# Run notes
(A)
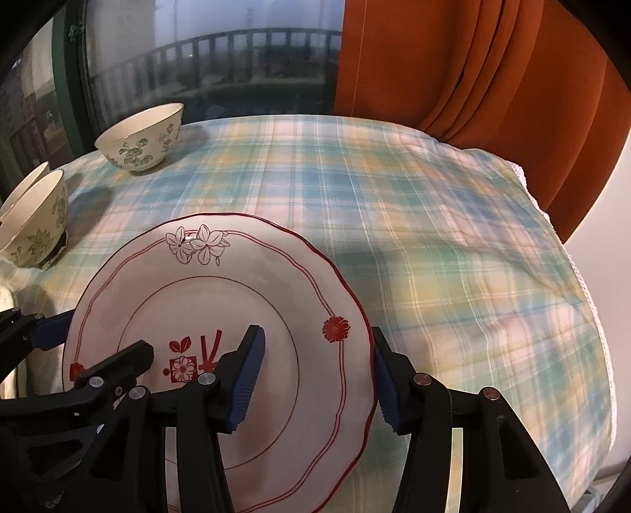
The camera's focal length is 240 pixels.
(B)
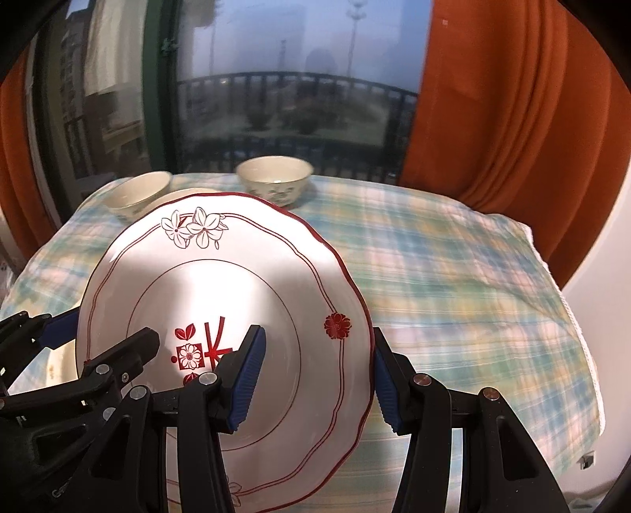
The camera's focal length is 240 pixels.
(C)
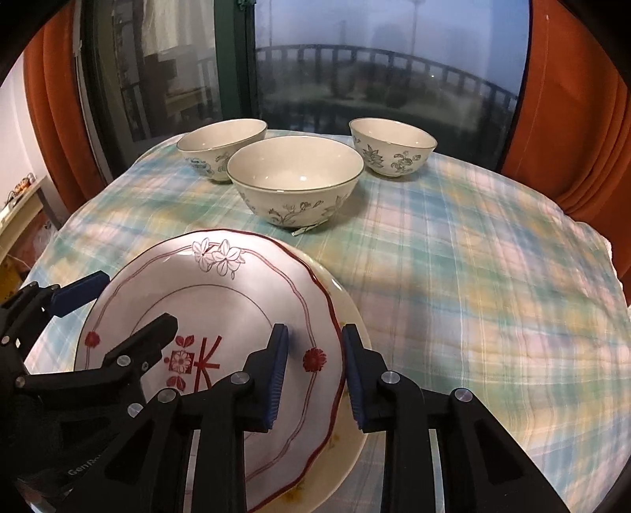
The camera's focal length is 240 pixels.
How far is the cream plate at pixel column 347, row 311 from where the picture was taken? 0.130 meters.
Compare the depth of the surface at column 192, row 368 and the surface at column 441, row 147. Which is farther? The surface at column 441, row 147.
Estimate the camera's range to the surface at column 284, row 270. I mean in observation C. 0.140 meters.
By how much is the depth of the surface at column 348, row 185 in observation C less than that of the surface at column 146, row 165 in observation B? 0.404 meters.
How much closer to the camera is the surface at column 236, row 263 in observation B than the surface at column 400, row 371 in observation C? 0.021 meters.
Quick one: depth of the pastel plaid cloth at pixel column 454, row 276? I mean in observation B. 0.325 meters.
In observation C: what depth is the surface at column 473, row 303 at 0.190 meters.
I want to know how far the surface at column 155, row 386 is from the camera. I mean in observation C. 0.121 meters.
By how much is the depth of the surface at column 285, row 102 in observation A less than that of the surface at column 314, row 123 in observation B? 0.110 meters.
